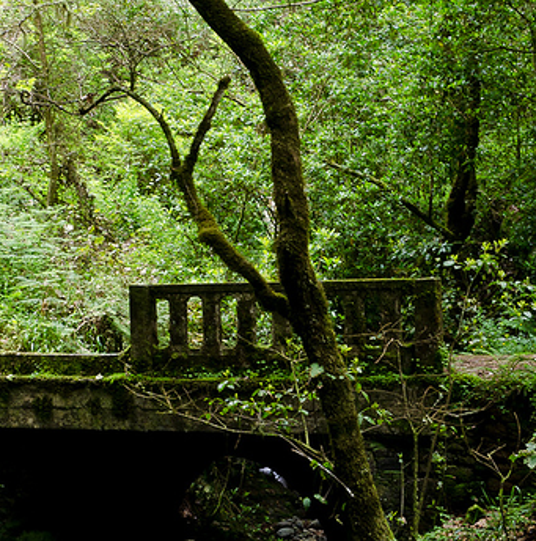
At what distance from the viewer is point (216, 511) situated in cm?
981

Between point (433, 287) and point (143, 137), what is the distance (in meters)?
6.47

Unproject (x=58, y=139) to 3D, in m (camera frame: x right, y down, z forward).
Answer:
(-2.89, -1.81, 12.19)

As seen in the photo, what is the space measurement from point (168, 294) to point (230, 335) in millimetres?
843

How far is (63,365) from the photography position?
692cm

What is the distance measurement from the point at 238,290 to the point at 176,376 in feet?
2.54

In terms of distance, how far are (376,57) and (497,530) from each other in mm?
5842

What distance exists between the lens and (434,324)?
629 cm

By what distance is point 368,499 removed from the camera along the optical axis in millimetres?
4568

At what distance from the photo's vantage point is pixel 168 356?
21.9 feet

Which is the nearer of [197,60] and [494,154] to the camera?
[494,154]

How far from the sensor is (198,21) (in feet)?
41.7

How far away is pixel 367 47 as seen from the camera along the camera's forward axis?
1011 centimetres

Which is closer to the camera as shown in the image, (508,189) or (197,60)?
(508,189)

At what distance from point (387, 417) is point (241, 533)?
17.3ft

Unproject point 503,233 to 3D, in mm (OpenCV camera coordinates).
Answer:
(2666, -440, 10660)

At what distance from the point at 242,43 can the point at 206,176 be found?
5.72m

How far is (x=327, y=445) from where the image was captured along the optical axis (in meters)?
6.46

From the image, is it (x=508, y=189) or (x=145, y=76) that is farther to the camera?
(x=145, y=76)

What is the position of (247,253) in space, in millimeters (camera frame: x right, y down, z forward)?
(-240, -191, 10043)

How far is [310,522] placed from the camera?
36.1ft
